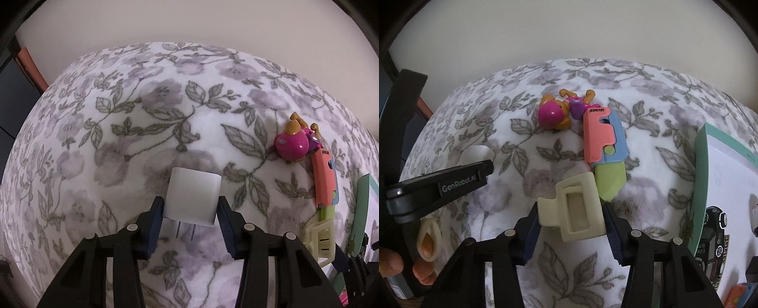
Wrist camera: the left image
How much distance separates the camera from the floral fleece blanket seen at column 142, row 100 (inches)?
It's about 7.3 in away.
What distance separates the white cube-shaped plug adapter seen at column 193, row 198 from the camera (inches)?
Depth: 4.3 in.
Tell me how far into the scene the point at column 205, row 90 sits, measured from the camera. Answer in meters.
Approximately 0.184 m.
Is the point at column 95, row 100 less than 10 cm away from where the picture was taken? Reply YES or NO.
NO
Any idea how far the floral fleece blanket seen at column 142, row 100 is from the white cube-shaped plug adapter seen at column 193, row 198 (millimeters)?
Looks like 156 mm.
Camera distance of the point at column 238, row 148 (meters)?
Close to 0.150 m.
